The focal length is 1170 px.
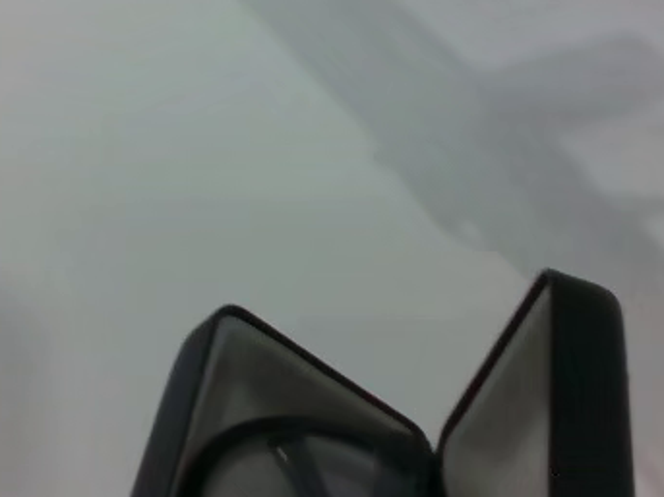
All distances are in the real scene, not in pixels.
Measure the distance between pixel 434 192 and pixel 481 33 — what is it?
3.96 inches

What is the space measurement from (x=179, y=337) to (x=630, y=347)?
0.133 meters

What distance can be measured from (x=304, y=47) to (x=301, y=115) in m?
0.040

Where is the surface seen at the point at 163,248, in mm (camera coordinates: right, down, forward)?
(-49, 0, 337)

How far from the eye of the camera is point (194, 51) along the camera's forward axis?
408 mm

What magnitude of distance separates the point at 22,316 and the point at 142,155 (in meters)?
0.076

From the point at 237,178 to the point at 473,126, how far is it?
93 mm

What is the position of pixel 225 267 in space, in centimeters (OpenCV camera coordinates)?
(-3.1, 0.6, 33.7)

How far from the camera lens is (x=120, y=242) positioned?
1.098 feet

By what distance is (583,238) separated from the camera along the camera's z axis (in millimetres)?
381

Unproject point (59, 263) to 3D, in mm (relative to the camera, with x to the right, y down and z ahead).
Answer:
(-76, 4, 324)

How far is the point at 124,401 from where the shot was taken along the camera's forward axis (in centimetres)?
29.6

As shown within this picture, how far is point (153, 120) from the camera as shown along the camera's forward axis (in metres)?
0.377

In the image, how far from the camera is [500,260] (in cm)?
36.4

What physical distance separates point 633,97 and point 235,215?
174 millimetres

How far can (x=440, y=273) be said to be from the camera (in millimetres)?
354

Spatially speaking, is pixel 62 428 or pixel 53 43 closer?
pixel 62 428

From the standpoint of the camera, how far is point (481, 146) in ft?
1.323

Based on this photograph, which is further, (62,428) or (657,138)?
(657,138)

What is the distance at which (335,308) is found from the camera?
33.4cm

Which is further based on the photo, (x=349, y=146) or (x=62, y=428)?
(x=349, y=146)
